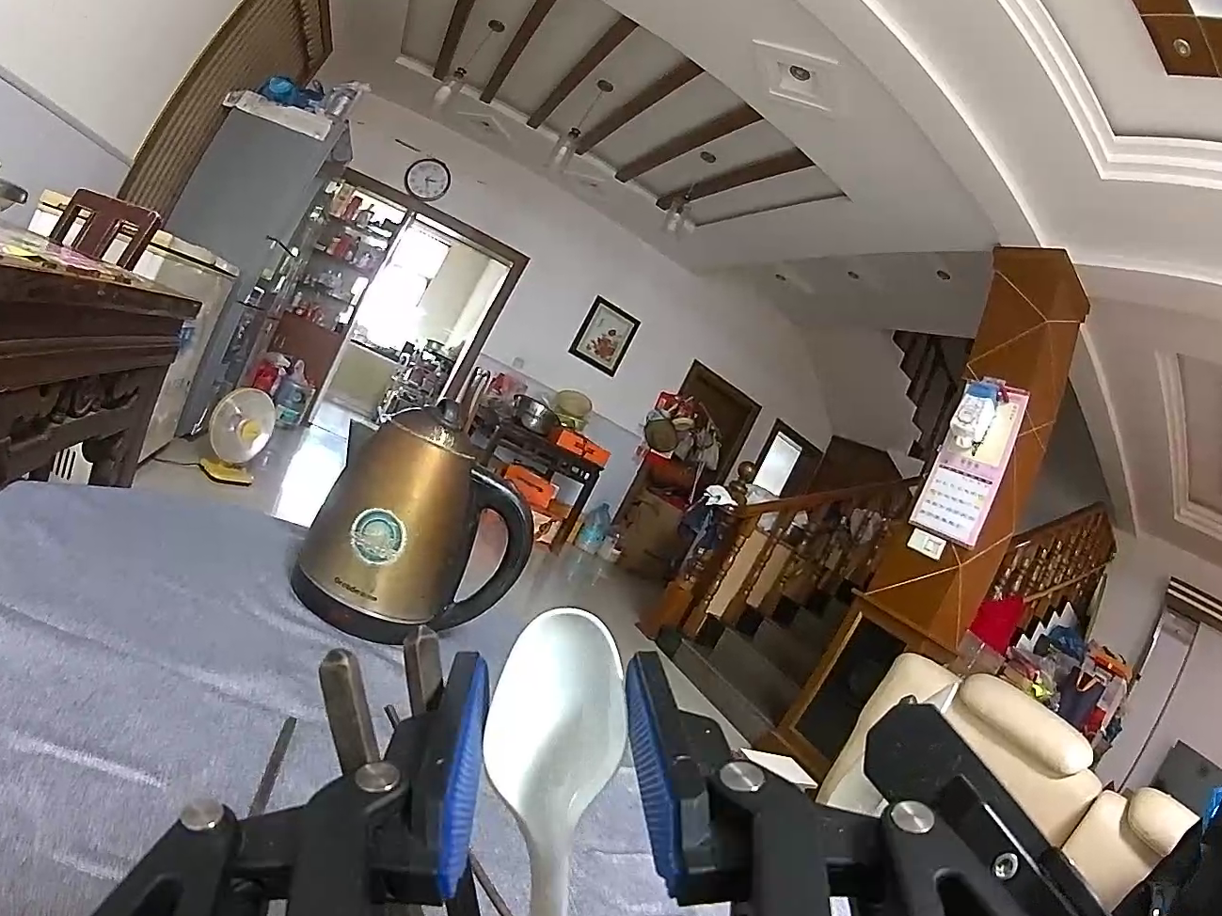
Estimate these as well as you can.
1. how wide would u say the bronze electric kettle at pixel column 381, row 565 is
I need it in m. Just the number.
0.225
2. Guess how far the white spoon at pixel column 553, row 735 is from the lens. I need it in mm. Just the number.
125
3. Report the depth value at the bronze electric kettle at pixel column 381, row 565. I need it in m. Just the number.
0.515
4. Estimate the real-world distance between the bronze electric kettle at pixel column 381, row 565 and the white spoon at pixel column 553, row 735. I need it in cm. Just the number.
42.0
